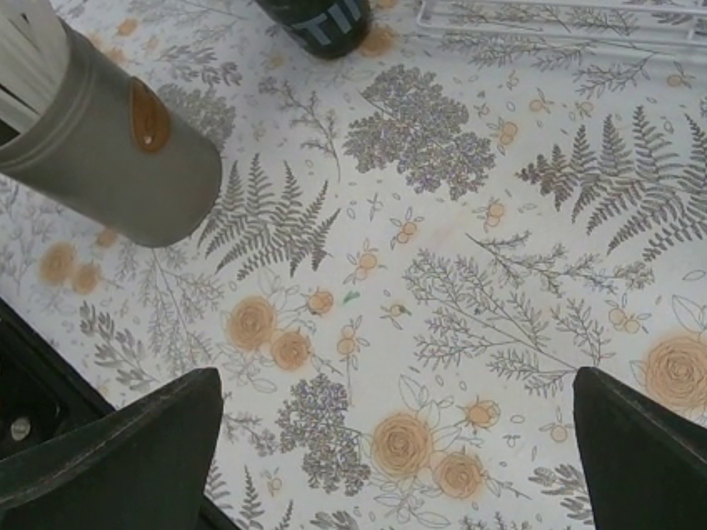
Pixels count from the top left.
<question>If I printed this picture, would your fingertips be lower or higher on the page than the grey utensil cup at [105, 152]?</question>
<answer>Lower.</answer>
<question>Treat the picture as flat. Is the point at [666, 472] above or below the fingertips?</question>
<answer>Below.</answer>
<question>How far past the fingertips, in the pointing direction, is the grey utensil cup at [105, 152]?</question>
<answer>Roughly 0.267 m.</answer>
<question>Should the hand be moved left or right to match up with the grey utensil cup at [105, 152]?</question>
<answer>Left.</answer>
